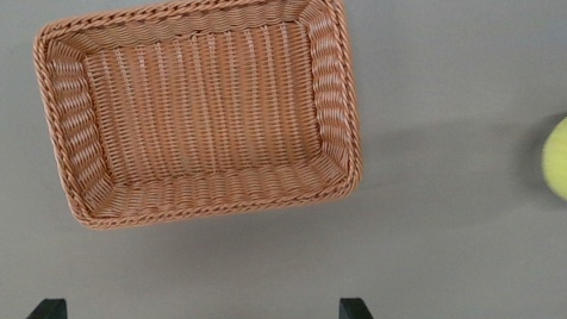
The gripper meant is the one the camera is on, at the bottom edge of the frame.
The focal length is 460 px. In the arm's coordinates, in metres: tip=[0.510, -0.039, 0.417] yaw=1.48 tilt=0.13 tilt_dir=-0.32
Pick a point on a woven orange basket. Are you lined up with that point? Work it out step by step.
Woven orange basket: at (200, 200)
Spot straight below the gripper: (235, 111)
Offset right in the image: about -0.042 m
Offset up in the image: about -0.101 m
Image right, in the arm's axes = (cos(yaw), sin(yaw)) = (cos(1.48), sin(1.48)) = (0.091, 0.996)
Image up, in the arm's axes = (-sin(yaw), cos(yaw)) = (-0.996, 0.091)
Move = offset right * image right + offset up * image up = -0.042 * (0.091, 0.996) + (-0.101) * (-0.996, 0.091) = (0.097, -0.051) m
New position = tip + move = (0.510, -0.039) + (0.097, -0.051) = (0.607, -0.090) m
Distance to move = sqrt(0.097^2 + (-0.051)^2) = 0.110 m
Lined up (within 0.02 m)? 0.110 >= 0.02, so no
